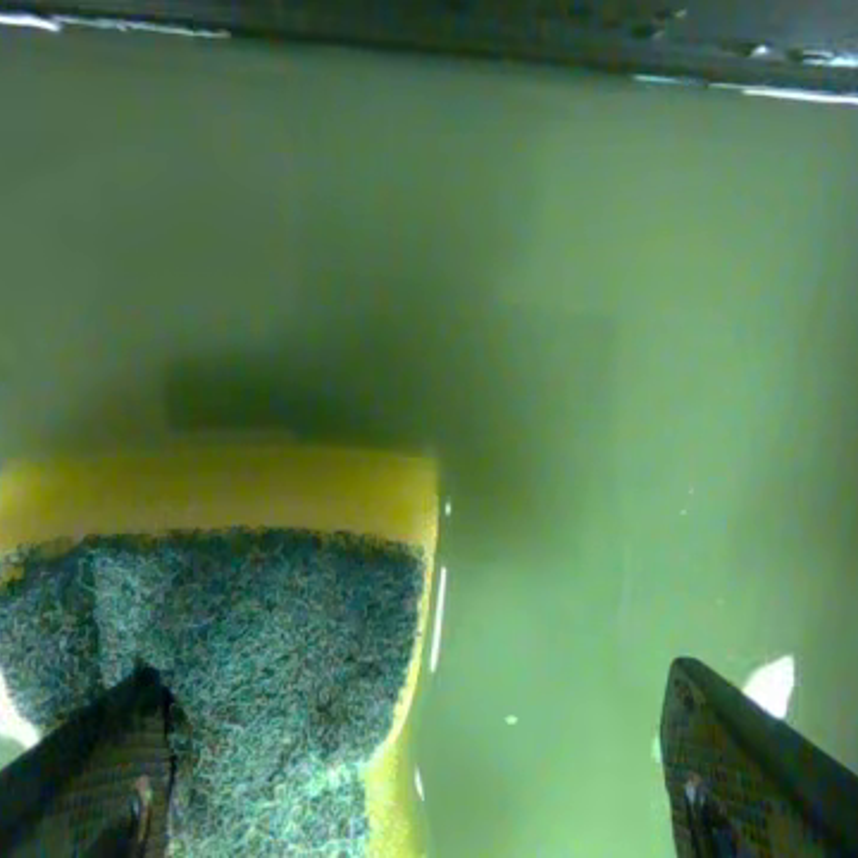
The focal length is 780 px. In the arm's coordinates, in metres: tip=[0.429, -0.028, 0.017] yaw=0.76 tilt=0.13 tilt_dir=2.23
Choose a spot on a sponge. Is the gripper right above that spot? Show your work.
Sponge: pixel (220, 599)
Spot straight below the gripper: (416, 704)
Offset right in the picture ≈ -0.022 m
Offset up in the picture ≈ 0.017 m
Picture right, in the arm's axes = (cos(yaw), sin(yaw)) = (cos(0.76), sin(0.76)) = (0.725, 0.689)
Picture up, in the arm's axes = (-sin(yaw), cos(yaw)) = (-0.689, 0.725)
Move = offset right · picture right + offset up · picture up = -0.022 · (0.725, 0.689) + 0.017 · (-0.689, 0.725) = (-0.028, -0.003) m
Goal = tip + move = (0.429, -0.028) + (-0.028, -0.003) = (0.401, -0.031) m
Distance to move = √((-0.028)² + (-0.003)²) = 0.028 m
Lined up (within 0.02 m)? 0.028 ≥ 0.02, so no
